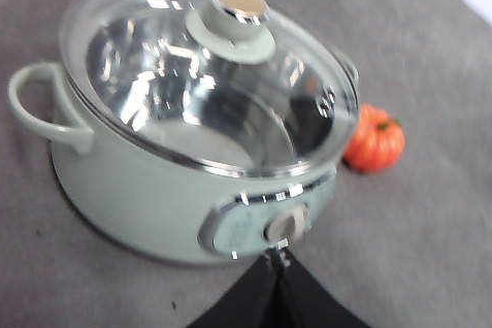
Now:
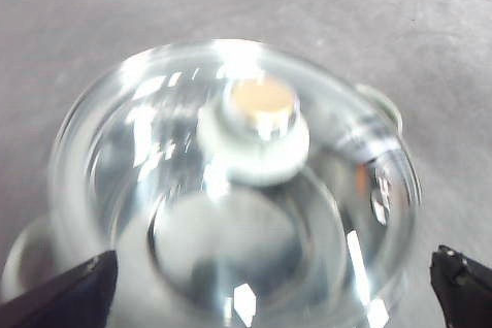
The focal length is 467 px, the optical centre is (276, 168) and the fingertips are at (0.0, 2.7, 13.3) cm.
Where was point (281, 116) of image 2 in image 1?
[253, 14]
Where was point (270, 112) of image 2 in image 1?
[246, 11]
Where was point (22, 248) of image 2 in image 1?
[25, 78]
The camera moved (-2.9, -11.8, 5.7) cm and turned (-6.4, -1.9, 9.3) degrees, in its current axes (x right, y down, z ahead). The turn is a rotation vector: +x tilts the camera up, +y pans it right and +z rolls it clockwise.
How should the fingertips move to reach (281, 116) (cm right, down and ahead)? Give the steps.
In image 1: (253, 14)
Lens distortion: small
Without the rotation = (253, 14) rotated by (6.4, 1.9, -9.3) degrees = (238, -41)
Parallax in y = -41 − 116 = -157 px
Pixels from centre = -41 − 168 = -209 px
Depth = (focal length × move down − pixels from centre × move ahead) / parallax = (467 × (-11.8) − (-209) × 5.7) / (-157) = (-5510.6 − (-1191.3)) / (-157) = -4319.3 / (-157) = 27.5 cm
Right of the camera = (x − centre x) × depth / focal length = (281 − 276) × 27.5 / 467 = 0.3 cm
Down from the camera = (y − centre y) × depth / focal length = (116 − 168) × 27.5 / 467 = -3.1 cm
From the fingertips = (right, down, depth) − fingertips = (0.3, -3.1, 27.5) − (0.0, 2.7, 13.3) = (0.3, -5.8, 14.2) cm
Between the fingers? no
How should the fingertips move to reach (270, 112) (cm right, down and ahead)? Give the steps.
In image 1: (246, 11)
Lens distortion: small
Without the rotation = (246, 11) rotated by (6.4, 1.9, -9.3) degrees = (230, -43)
Parallax in y = -43 − 112 = -155 px
Pixels from centre = -43 − 168 = -211 px
Depth = (focal length × move down − pixels from centre × move ahead) / parallax = (467 × (-11.8) − (-211) × 5.7) / (-155) = (-5510.6 − (-1202.7)) / (-155) = -4307.9 / (-155) = 27.8 cm
Right of the camera = (x − centre x) × depth / focal length = (270 − 276) × 27.8 / 467 = -0.4 cm
Down from the camera = (y − centre y) × depth / focal length = (112 − 168) × 27.8 / 467 = -3.3 cm
From the fingertips = (right, down, depth) − fingertips = (-0.4, -3.3, 27.8) − (0.0, 2.7, 13.3) = (-0.4, -6.0, 14.5) cm
Between the fingers? no
